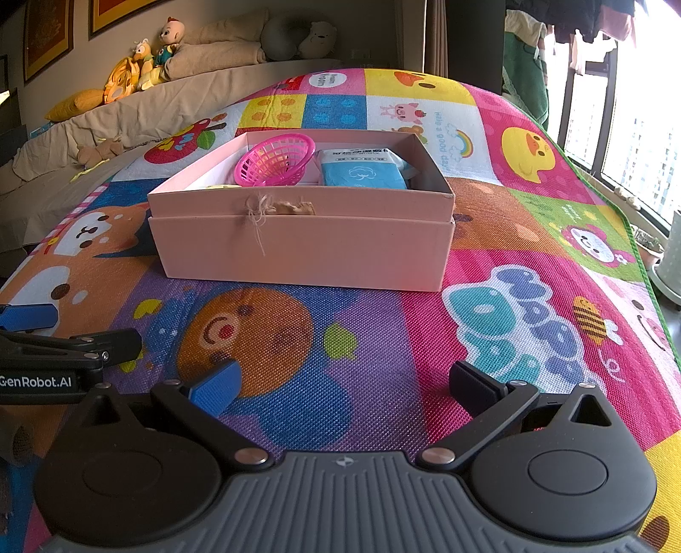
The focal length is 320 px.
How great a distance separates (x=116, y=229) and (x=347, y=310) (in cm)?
28.4

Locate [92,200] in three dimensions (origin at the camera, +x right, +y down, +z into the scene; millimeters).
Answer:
(-367, -127, 338)

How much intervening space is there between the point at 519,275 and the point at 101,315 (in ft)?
1.03

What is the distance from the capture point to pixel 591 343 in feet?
0.53

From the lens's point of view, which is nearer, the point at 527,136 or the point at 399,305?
the point at 399,305

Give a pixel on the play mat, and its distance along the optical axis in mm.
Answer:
(490, 340), 169 mm

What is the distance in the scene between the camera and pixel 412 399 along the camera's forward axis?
0.14 meters

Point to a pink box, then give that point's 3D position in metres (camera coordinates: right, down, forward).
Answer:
(302,251), at (-0.026, -0.022, 0.190)

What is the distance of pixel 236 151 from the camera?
0.29 m

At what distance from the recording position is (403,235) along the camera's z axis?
0.580ft

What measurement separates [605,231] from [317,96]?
50.9cm

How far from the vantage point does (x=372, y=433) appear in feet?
0.42

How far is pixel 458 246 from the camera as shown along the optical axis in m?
0.25

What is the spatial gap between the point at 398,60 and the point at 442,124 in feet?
1.83

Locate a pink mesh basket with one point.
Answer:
[275, 162]

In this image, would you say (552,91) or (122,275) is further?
(552,91)

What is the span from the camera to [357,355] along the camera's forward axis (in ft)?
0.53

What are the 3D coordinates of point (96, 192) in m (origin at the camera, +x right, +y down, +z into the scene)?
(-0.379, -0.146, 0.354)

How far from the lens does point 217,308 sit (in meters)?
0.19

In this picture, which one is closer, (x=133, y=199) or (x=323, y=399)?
(x=323, y=399)
